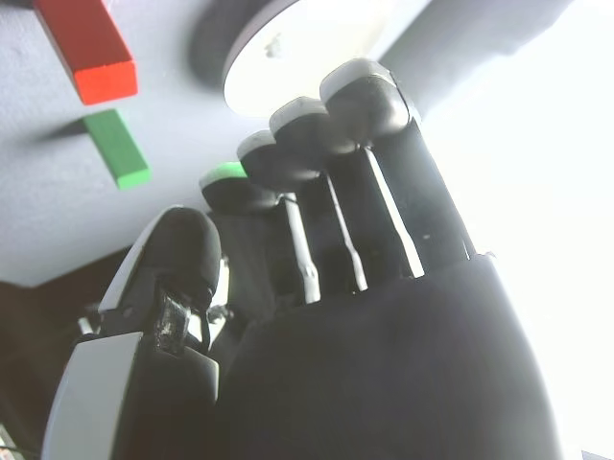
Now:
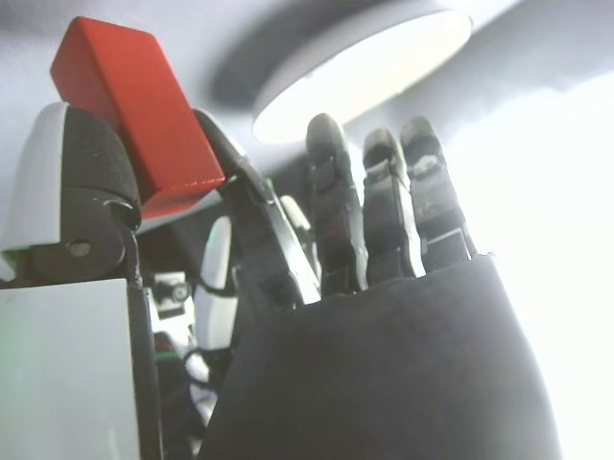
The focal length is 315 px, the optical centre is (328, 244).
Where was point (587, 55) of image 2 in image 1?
[526, 18]
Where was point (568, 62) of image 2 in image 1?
[511, 27]
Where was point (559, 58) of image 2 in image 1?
[503, 25]
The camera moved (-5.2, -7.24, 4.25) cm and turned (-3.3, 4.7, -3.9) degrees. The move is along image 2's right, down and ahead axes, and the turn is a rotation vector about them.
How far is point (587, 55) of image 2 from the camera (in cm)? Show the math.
Same point in image 1: (526, 18)
Lens distortion: small
Without the rotation = (526, 18) rotated by (3.3, -4.7, 3.9) degrees = (514, 15)
Disparity in x = 514 - 587 = -73 px
Pixels from centre = 514 - 328 = 186 px
Depth = (focal length * move right - pixels from centre * move ahead) / disparity = (315 * (-5.2) - 186 * 4.25) / (-73) = (-1638 - 790.5) / (-73) = -2428.5 / (-73) = 33.3 cm
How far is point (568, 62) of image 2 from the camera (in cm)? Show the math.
Same point in image 1: (511, 27)
Lens distortion: small
Without the rotation = (511, 27) rotated by (3.3, -4.7, 3.9) degrees = (499, 22)
Disparity in x = 499 - 568 = -69 px
Pixels from centre = 499 - 328 = 171 px
Depth = (focal length * move right - pixels from centre * move ahead) / disparity = (315 * (-5.2) - 171 * 4.25) / (-69) = (-1638 - 726.75) / (-69) = -2364.75 / (-69) = 34.3 cm
